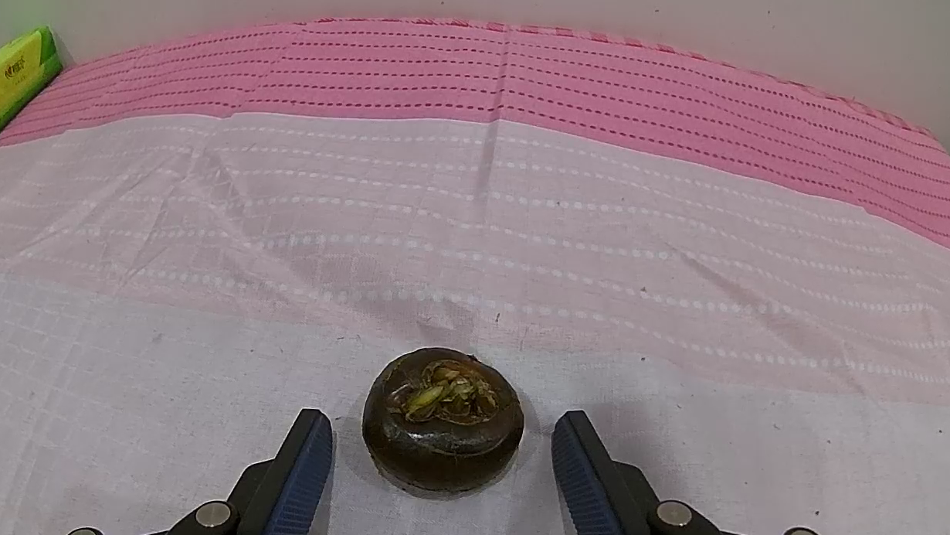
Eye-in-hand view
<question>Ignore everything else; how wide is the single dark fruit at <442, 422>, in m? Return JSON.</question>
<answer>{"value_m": 0.037}</answer>
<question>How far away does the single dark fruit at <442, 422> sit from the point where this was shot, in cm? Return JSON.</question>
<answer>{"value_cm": 10.4}</answer>
